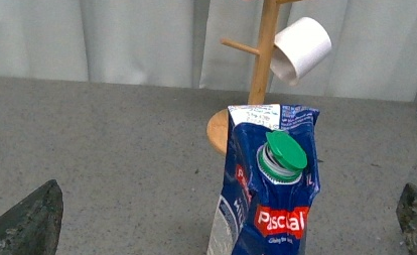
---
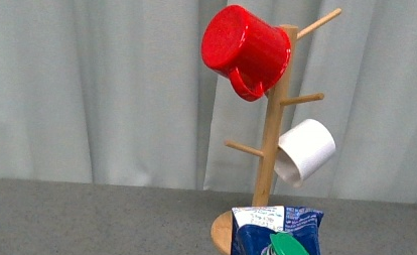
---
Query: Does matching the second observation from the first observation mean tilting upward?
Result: Yes.
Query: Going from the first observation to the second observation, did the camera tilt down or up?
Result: Up.
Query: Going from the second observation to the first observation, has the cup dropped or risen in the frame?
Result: Risen.
